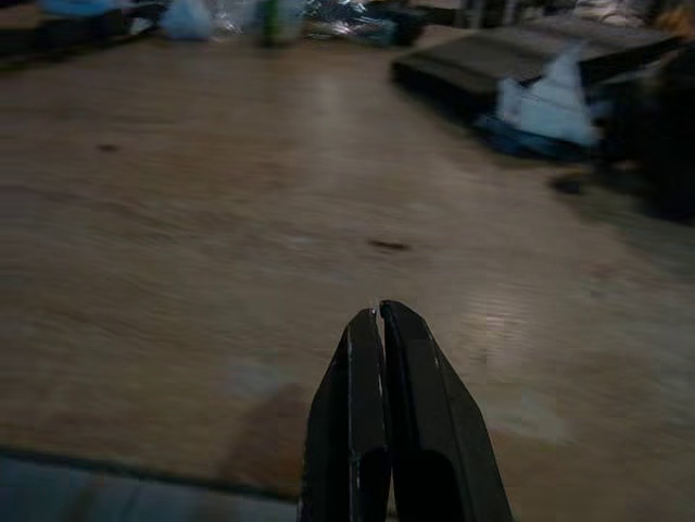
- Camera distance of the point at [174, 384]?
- 0.147 metres.
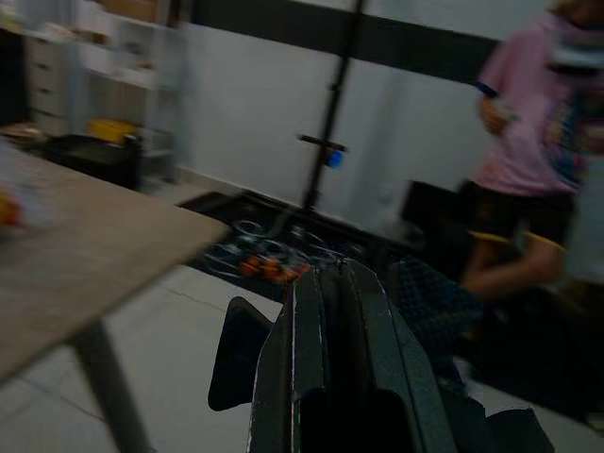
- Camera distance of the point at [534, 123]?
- 1.166 metres.
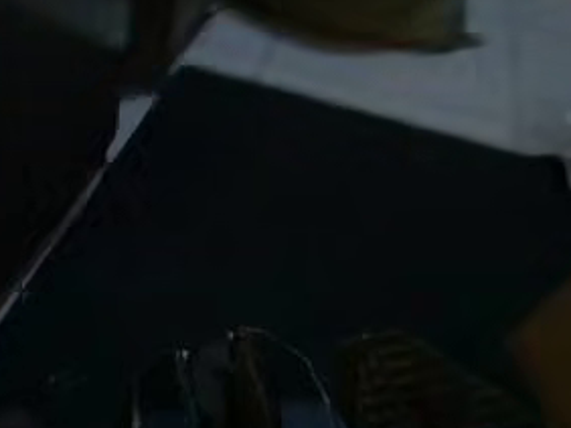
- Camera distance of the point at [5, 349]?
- 1.039 metres.
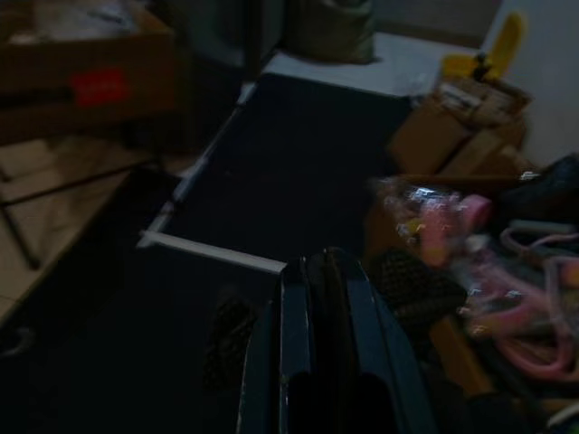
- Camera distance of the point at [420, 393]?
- 0.064 metres.
